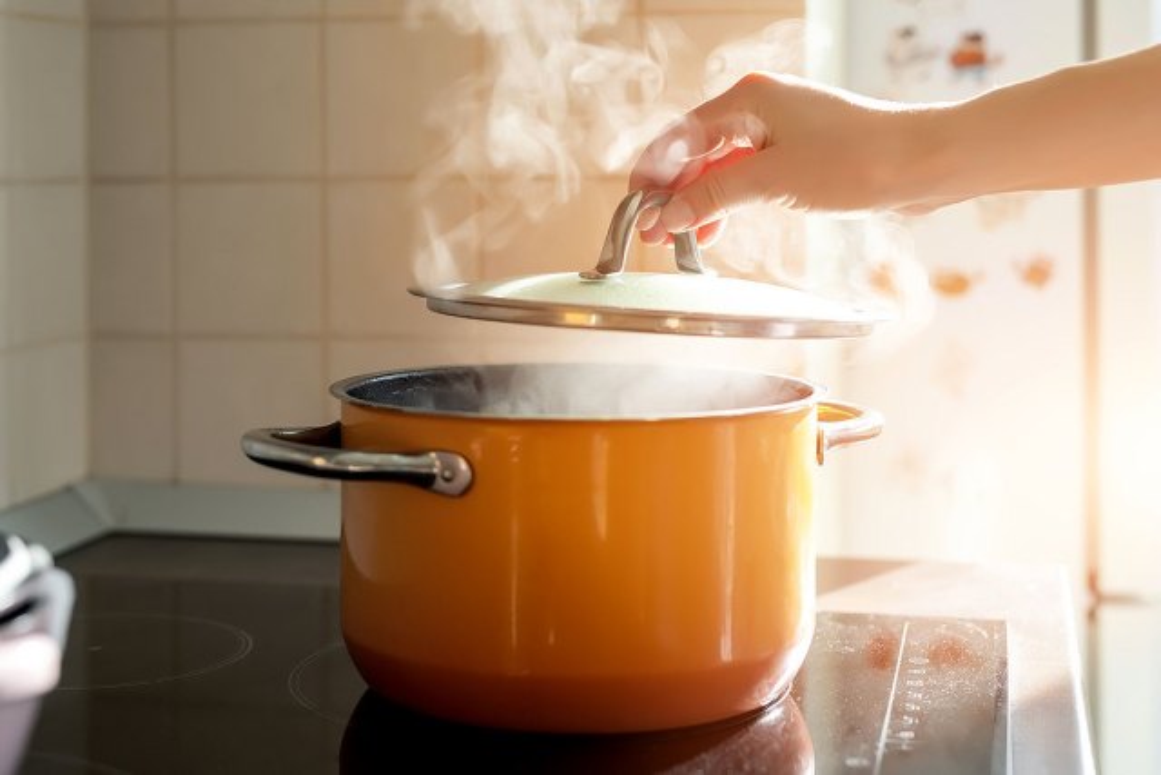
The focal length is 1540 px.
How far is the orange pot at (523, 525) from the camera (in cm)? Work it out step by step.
Edges: (242, 437), (880, 433)
Actual span ~ 31.4 cm
Apparent span = sqrt((880 - 242)**2 + (437 - 433)**2) = 638 px
Depth = focal length * actual span / apparent span = 1540 * 31.4 / 638 = 75.8 cm
